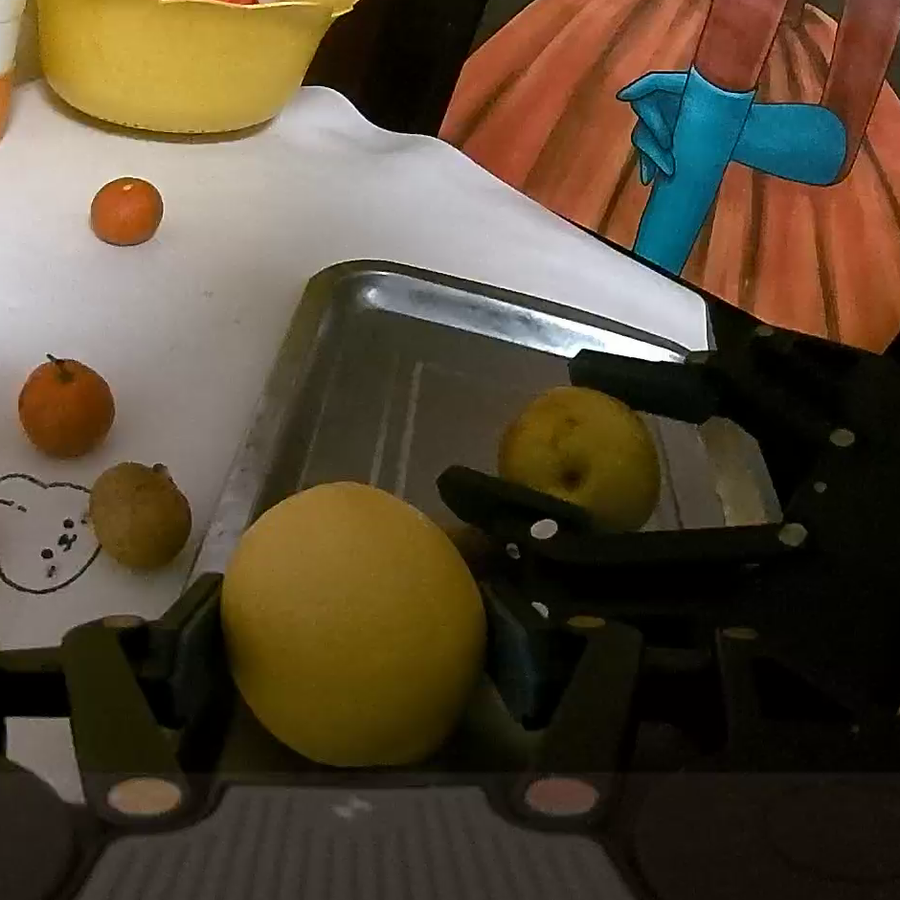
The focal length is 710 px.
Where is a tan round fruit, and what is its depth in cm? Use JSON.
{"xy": [349, 607], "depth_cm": 11.3}
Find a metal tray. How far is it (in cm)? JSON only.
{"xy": [403, 373], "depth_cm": 27.8}
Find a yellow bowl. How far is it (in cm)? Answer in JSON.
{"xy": [137, 58], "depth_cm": 32.7}
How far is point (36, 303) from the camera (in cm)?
25.3
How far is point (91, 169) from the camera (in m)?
0.34
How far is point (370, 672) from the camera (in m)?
0.11
